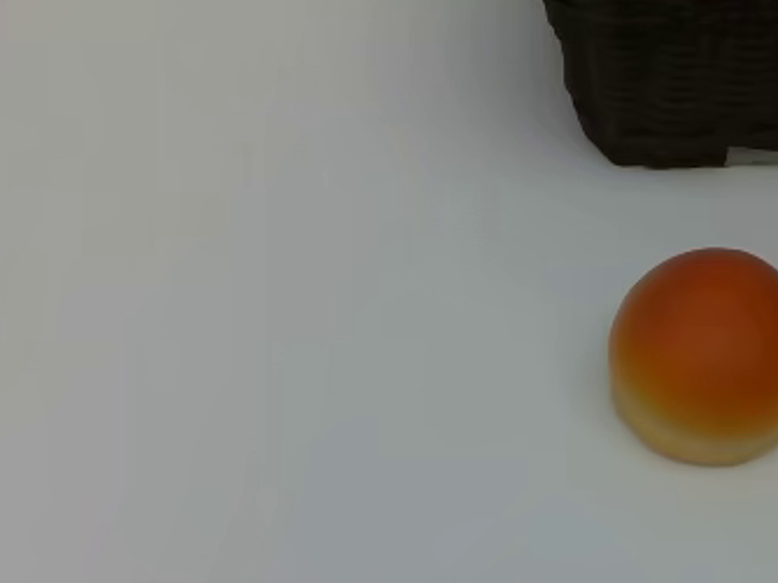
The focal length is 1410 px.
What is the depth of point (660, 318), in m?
0.432
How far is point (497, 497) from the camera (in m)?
0.445
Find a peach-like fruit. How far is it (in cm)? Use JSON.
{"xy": [713, 350], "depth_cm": 42.3}
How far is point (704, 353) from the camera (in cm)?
42.4
